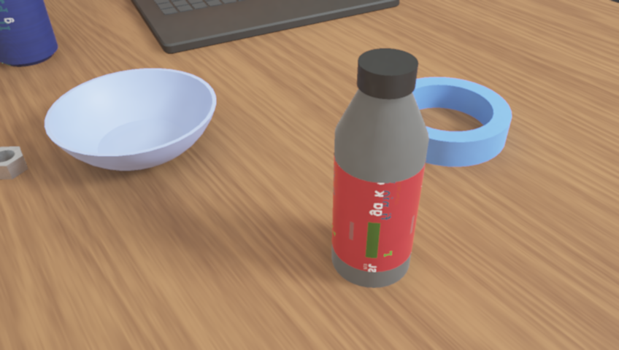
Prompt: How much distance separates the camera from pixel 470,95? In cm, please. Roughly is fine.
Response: 48 centimeters

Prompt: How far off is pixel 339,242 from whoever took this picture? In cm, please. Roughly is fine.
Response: 33 centimeters

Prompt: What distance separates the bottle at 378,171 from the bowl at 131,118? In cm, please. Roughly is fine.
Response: 28 centimeters

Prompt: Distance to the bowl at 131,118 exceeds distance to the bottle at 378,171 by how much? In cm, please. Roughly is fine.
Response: 20 centimeters

